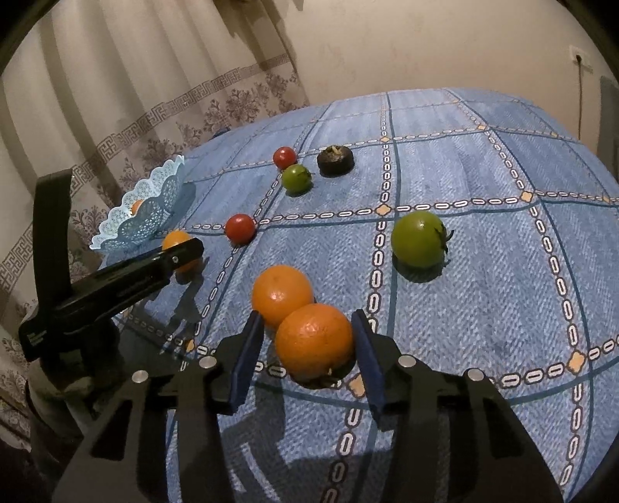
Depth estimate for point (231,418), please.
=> Close to 4.3 in.
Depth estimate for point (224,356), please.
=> Close to 3.2 in.
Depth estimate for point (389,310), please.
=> Close to 4.9 in.
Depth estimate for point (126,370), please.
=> Close to 6.1 in.
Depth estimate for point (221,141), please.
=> Close to 19.6 in.
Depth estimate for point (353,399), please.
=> Close to 4.0 in.
